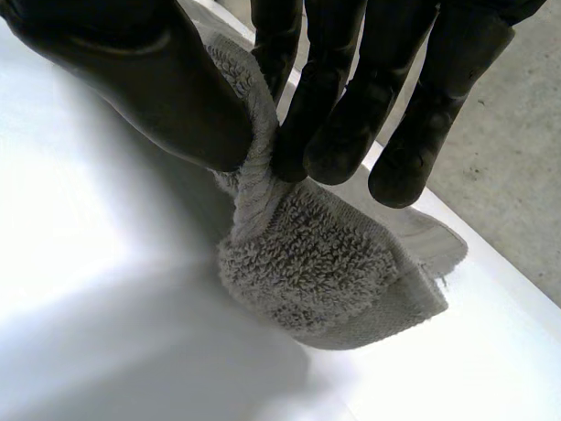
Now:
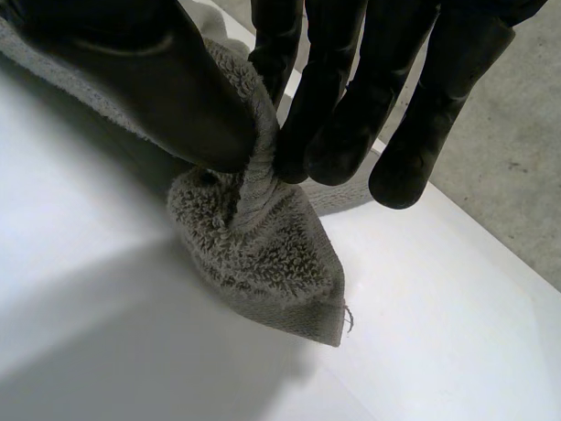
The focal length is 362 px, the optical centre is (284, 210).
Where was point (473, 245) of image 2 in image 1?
[552, 334]
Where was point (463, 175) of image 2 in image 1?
[538, 249]
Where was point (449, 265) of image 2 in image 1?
[529, 361]
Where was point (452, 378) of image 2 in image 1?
out of view
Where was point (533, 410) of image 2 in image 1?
out of view
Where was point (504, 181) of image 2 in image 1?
out of view
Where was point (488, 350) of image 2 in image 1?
out of view
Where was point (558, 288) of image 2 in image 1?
out of view
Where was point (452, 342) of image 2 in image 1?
out of view
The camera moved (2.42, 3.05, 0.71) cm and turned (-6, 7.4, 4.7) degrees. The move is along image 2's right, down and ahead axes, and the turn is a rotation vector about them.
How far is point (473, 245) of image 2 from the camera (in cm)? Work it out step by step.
Same point in image 1: (552, 334)
Lens distortion: small
With the camera's turn undone = (552, 334) rotated by (6, -7.4, -4.7) degrees = (487, 267)
Shift in y = 267 − 245 = 22 px
Pixels from centre = 267 − 210 = 57 px
Depth = (focal length × move down − pixels from centre × move ahead) ÷ shift = (362 × 3.05 − 57 × 0.71) ÷ 22 = (1104.1 − 40.47) ÷ 22 = 1063.63 ÷ 22 = 48.3 cm
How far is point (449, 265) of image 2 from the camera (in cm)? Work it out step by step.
Same point in image 1: (529, 361)
Lens distortion: small
With the camera's turn undone = (529, 361) rotated by (6, -7.4, -4.7) degrees = (468, 293)
Shift in y = 293 − 265 = 28 px
Pixels from centre = 293 − 210 = 83 px
Depth = (focal length × move down − pixels from centre × move ahead) ÷ shift = (362 × 3.05 − 83 × 0.71) ÷ 28 = (1104.1 − 58.93) ÷ 28 = 1045.17 ÷ 28 = 37.3 cm
